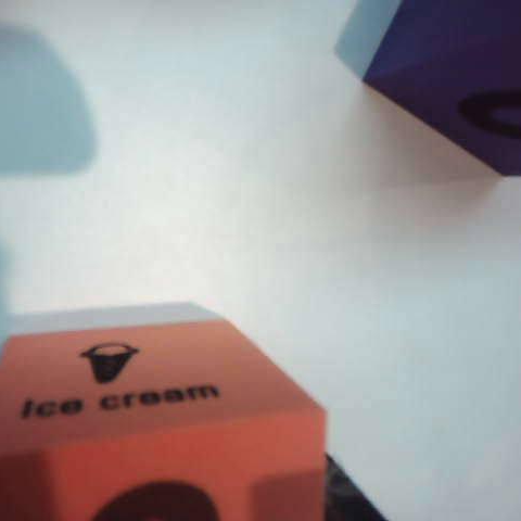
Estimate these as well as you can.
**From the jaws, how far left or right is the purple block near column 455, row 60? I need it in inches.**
right by 2 inches

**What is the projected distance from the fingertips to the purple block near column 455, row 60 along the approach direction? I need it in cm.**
3 centimetres

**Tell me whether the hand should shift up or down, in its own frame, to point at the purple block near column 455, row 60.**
up

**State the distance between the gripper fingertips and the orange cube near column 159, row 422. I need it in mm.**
34 millimetres

